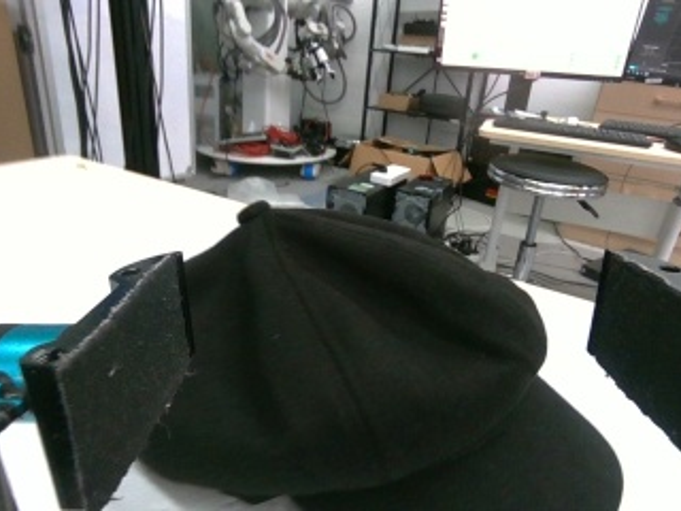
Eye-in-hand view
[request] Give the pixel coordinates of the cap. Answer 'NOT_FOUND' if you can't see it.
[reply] column 358, row 360
